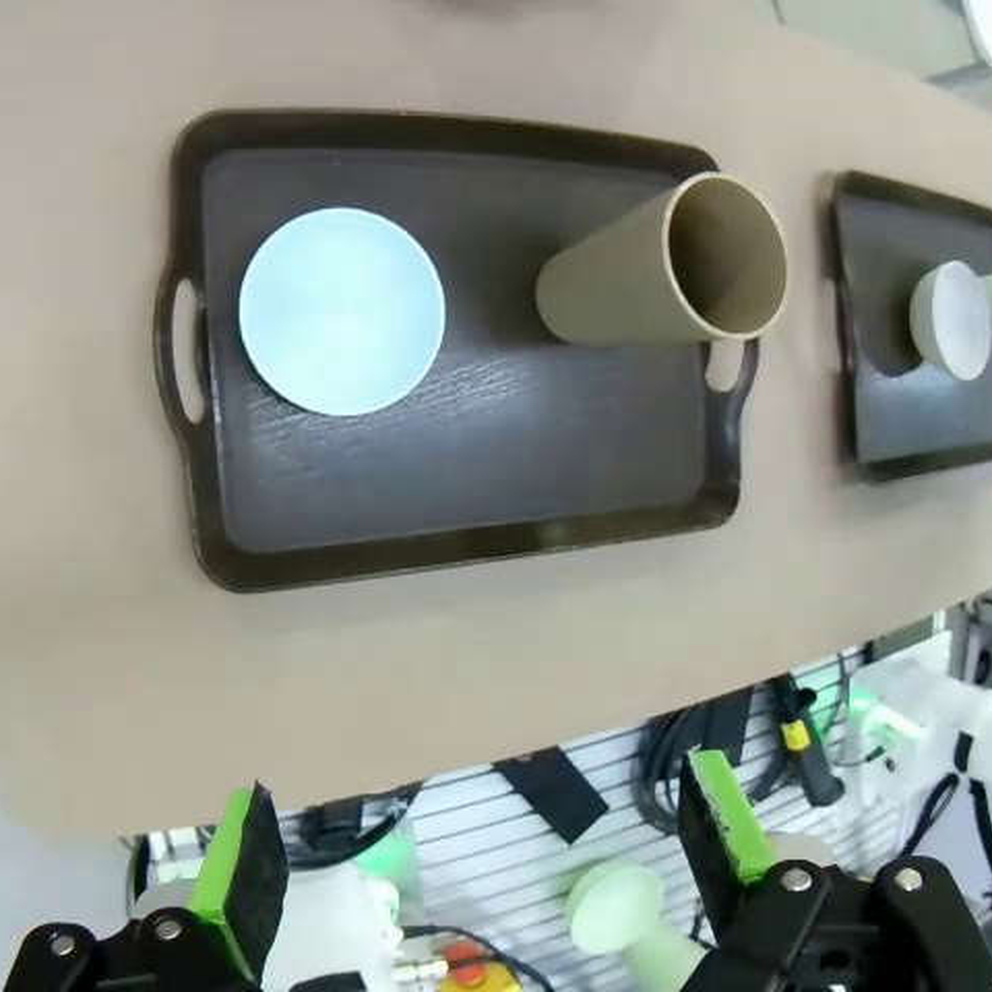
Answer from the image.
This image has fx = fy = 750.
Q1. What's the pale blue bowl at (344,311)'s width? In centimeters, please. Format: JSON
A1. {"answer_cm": 11}

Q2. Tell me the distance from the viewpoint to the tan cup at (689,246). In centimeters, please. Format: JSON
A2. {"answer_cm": 42}

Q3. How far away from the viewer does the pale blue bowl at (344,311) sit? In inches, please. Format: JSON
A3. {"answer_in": 16}

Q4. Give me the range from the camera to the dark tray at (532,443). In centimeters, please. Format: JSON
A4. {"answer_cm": 50}

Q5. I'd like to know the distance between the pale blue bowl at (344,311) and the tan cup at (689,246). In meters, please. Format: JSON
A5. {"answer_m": 0.21}

